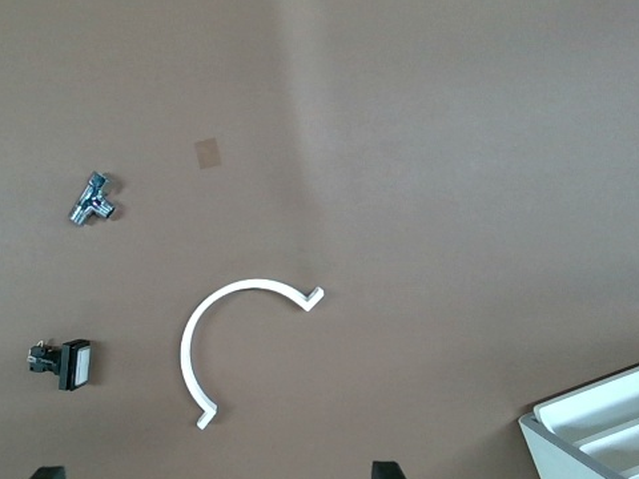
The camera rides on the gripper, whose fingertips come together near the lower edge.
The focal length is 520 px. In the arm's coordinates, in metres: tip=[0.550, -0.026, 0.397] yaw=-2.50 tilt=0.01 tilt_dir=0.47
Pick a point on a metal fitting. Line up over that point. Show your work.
Metal fitting: at (95, 198)
Spot straight below the gripper: (248, 304)
Error right in the picture ~ -0.160 m
Error up in the picture ~ 0.118 m
Picture right, in the arm's axes = (cos(yaw), sin(yaw)) = (cos(-2.50), sin(-2.50)) = (-0.801, -0.598)
Picture up, in the arm's axes = (-sin(yaw), cos(yaw)) = (0.598, -0.801)
Move = error right * picture right + error up * picture up = -0.160 * (-0.801, -0.598) + 0.118 * (0.598, -0.801) = (0.199, 0.001) m
New position = tip + move = (0.550, -0.026) + (0.199, 0.001) = (0.749, -0.025) m
Length of the move = sqrt(0.199**2 + 0.001**2) = 0.199 m
Lined up already (within 0.02 m)? 0.199 >= 0.02, so no
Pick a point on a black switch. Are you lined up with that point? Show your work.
Black switch: at (65, 362)
Spot straight below the gripper: (248, 304)
Error right in the picture ~ -0.192 m
Error up in the picture ~ -0.053 m
Picture right, in the arm's axes = (cos(yaw), sin(yaw)) = (cos(-2.50), sin(-2.50)) = (-0.801, -0.598)
Picture up, in the arm's axes = (-sin(yaw), cos(yaw)) = (0.598, -0.801)
Move = error right * picture right + error up * picture up = -0.192 * (-0.801, -0.598) + (-0.053) * (0.598, -0.801) = (0.122, 0.157) m
New position = tip + move = (0.550, -0.026) + (0.122, 0.157) = (0.672, 0.131) m
Length of the move = sqrt(0.122**2 + 0.157**2) = 0.199 m
Lined up (within 0.02 m)? 0.199 >= 0.02, so no
